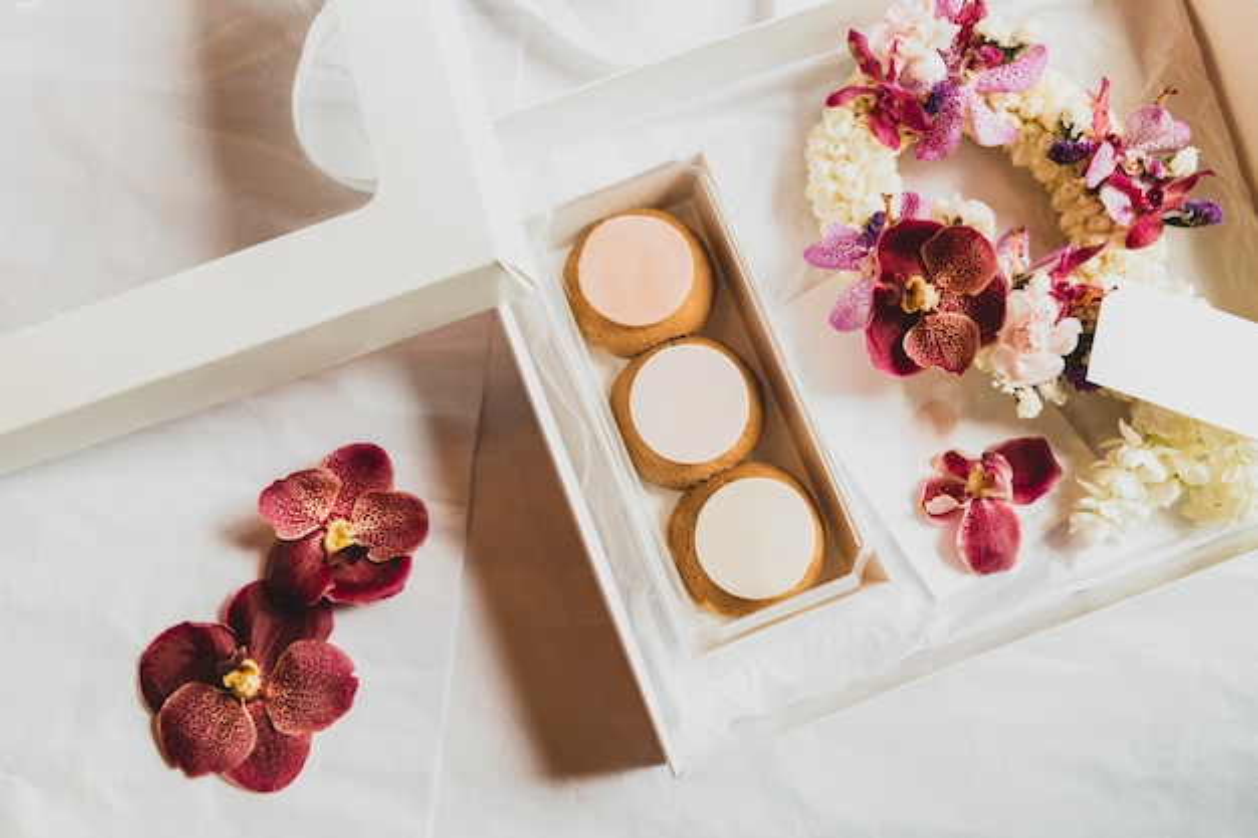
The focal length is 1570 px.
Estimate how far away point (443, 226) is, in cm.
44.6
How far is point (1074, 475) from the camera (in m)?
0.554
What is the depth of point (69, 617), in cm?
55.0
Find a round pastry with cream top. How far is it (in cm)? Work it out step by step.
Position in the image: (746, 539)
Endpoints: (678, 565), (814, 511)
Apparent size = √((814 − 678)² + (565 − 511)²) = 146 px
True size ≈ 5.0 cm
Depth = focal length × true size / apparent size = 1570 × 5.0 / 146 = 53.8 cm
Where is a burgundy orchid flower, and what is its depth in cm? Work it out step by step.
Position in the image: (248, 690)
Endpoints: (157, 728), (340, 650)
Apparent size = √((340 − 157)² + (728 − 650)²) = 199 px
True size ≈ 6.9 cm
Depth = focal length × true size / apparent size = 1570 × 6.9 / 199 = 54.4 cm
